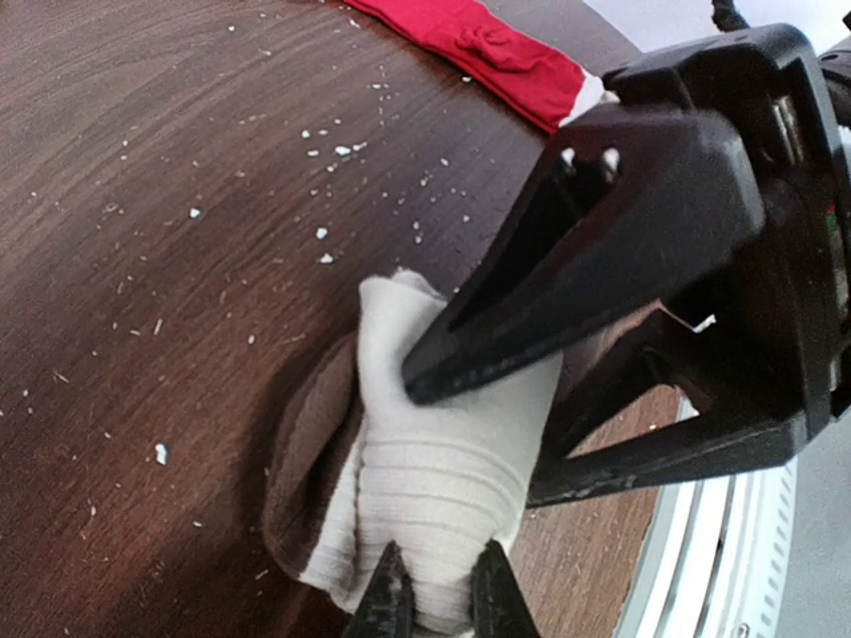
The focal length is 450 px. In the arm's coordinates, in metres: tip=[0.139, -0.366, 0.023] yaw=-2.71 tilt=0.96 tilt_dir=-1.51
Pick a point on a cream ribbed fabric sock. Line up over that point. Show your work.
Cream ribbed fabric sock: pixel (432, 481)
Where the gripper would land: (442, 560)
Gap right in the image ≈ -0.009 m
Gap up in the image ≈ 0.017 m
Image right, in the arm's axes = (cos(yaw), sin(yaw)) = (cos(-2.71), sin(-2.71)) = (-0.908, -0.418)
Image up, in the arm's axes = (-sin(yaw), cos(yaw)) = (0.418, -0.908)
Move = gap right · image right + gap up · image up = -0.009 · (-0.908, -0.418) + 0.017 · (0.418, -0.908) = (0.015, -0.012) m
Target = tip + move = (0.139, -0.366) + (0.015, -0.012) = (0.154, -0.378) m
Length of the move = √(0.015² + (-0.012)²) = 0.019 m
Lined up before the move (within 0.02 m)? 0.019 < 0.02, so yes
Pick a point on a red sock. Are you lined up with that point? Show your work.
Red sock: pixel (533, 76)
Where the gripper would land: (442, 560)
Gap right in the image ≈ 0.068 m
Gap up in the image ≈ 0.245 m
Image right, in the arm's axes = (cos(yaw), sin(yaw)) = (cos(-2.71), sin(-2.71)) = (-0.908, -0.418)
Image up, in the arm's axes = (-sin(yaw), cos(yaw)) = (0.418, -0.908)
Move = gap right · image right + gap up · image up = 0.068 · (-0.908, -0.418) + 0.245 · (0.418, -0.908) = (0.041, -0.251) m
Target = tip + move = (0.139, -0.366) + (0.041, -0.251) = (0.180, -0.617) m
Length of the move = √(0.041² + (-0.251)²) = 0.254 m
Lined up (within 0.02 m)? 0.254 ≥ 0.02, so no
